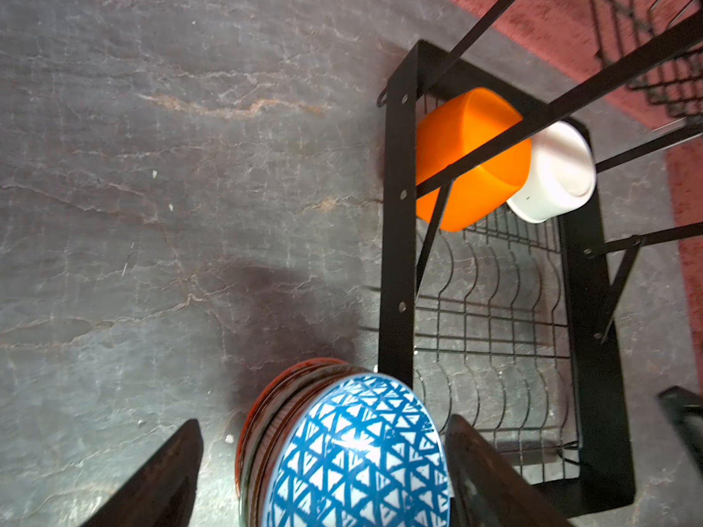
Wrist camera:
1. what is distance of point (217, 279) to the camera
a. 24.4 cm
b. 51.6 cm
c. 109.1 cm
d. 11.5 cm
a
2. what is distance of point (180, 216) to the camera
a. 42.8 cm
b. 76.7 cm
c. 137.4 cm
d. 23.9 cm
d
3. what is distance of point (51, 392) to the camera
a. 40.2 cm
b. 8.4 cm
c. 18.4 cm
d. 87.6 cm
c
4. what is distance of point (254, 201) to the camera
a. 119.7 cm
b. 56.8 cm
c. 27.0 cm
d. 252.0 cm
c
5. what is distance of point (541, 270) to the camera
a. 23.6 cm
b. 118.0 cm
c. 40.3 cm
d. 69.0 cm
c
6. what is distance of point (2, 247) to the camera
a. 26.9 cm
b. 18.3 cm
b
